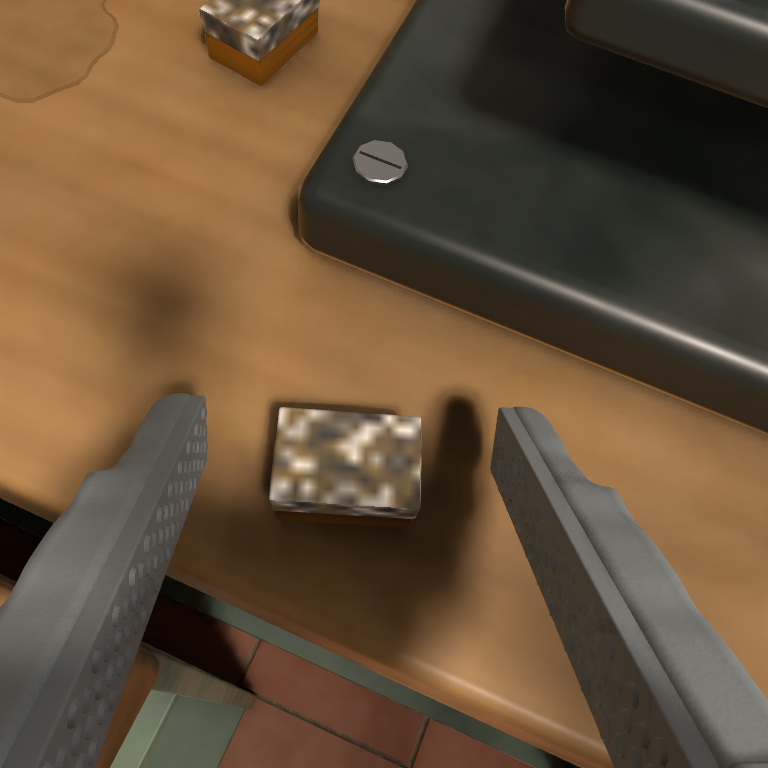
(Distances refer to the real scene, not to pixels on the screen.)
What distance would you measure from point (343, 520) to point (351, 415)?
0.091ft

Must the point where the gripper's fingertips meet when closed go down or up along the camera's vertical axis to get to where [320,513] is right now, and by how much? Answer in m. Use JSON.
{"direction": "down", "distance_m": 0.021}

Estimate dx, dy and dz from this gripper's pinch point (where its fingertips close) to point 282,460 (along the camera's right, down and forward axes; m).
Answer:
(-0.017, 0.007, 0.007)

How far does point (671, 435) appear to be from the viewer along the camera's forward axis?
0.210 metres

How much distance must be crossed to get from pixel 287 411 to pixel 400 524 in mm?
42

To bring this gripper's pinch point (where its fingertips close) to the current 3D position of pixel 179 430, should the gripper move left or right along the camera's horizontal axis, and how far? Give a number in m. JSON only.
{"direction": "left", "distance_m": 0.034}

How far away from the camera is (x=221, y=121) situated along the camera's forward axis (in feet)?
0.808

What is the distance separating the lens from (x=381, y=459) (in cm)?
17.7

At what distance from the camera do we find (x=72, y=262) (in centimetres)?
21.7

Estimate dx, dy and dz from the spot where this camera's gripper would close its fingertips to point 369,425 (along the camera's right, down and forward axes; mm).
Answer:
(4, -1, 13)

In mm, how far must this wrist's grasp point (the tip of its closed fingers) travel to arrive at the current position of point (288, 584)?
45

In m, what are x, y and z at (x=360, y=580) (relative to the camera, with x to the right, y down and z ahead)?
(-0.006, 0.051, 0.184)

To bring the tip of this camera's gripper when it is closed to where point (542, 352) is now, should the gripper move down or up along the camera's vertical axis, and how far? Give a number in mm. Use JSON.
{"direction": "up", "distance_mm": 21}

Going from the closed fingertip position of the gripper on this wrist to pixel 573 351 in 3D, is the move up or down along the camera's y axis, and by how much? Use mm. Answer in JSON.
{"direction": "up", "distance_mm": 21}

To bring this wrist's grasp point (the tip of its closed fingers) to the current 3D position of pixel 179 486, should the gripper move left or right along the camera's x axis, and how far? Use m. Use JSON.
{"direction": "left", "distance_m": 0.031}

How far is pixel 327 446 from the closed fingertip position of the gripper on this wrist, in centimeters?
1.2

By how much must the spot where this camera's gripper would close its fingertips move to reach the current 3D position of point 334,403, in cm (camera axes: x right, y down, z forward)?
(-0.7, -0.6, 3.7)

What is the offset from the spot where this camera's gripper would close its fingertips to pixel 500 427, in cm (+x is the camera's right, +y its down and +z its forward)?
(3.4, -0.2, -0.3)

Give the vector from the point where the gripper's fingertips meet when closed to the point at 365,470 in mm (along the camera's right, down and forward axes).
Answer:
(3, 10, 8)

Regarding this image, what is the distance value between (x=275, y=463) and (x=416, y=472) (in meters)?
0.035
